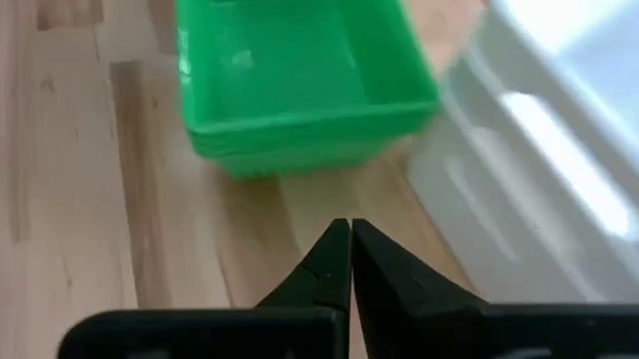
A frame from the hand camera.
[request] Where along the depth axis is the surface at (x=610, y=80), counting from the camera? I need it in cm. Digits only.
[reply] 24.2
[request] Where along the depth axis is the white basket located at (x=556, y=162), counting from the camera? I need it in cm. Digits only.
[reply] 11.2
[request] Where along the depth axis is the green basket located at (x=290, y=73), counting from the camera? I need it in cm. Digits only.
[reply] 24.3
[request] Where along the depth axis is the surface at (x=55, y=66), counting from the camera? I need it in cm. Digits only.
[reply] 23.1
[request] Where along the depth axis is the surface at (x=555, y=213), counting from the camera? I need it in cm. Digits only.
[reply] 11.6
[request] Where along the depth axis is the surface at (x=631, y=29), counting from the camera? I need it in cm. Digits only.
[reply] 22.2
